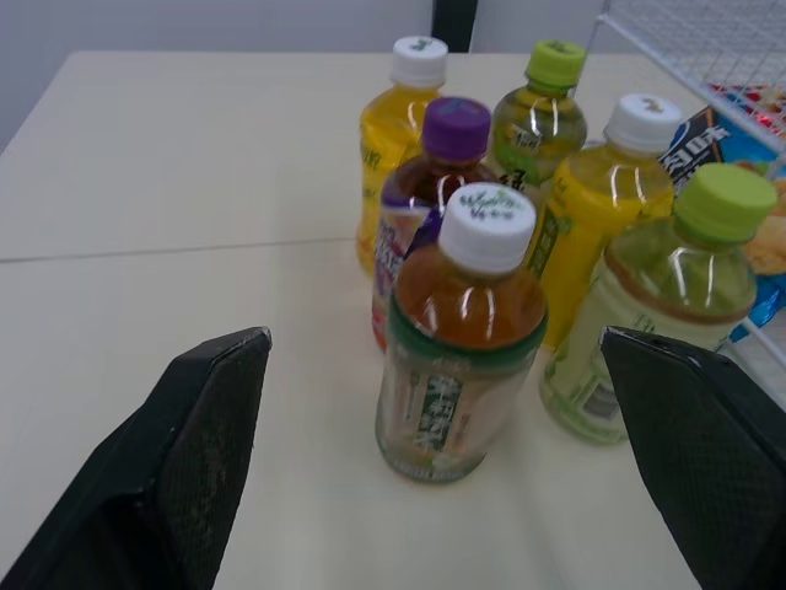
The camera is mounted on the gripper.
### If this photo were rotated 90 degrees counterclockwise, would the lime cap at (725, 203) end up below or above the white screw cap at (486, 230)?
Above.

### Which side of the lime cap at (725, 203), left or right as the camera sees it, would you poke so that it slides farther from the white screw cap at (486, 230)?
Left.

